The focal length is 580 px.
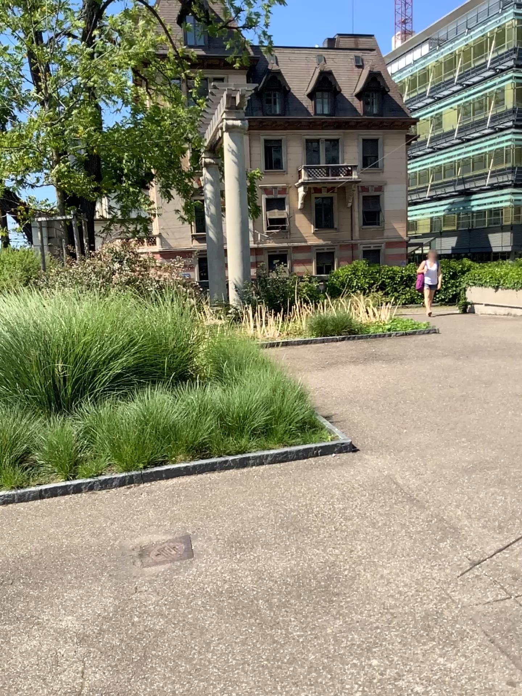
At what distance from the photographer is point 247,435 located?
14.7ft

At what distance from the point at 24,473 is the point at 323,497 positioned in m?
2.11

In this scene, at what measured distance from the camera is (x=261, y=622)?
2.34 meters

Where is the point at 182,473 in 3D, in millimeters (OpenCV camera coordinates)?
(-552, 943, 4098)

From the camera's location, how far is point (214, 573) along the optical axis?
275 cm

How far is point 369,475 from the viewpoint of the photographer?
3797mm

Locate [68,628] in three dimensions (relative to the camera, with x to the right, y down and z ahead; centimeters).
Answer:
(-80, 120, 240)

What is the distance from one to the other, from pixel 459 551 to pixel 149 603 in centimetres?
147

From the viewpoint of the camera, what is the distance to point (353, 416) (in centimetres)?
500

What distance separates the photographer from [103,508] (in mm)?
3590

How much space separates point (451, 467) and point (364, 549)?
121 centimetres

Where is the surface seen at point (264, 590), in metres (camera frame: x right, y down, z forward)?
(0.02, 1.12, 2.58)

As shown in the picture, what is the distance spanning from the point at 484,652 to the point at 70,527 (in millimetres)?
2298

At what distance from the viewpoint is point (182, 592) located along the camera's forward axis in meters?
2.61

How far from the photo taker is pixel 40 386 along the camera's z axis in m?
4.65

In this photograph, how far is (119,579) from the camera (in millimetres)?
2771

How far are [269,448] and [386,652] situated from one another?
2.24 metres

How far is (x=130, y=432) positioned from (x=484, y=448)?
2.51 meters
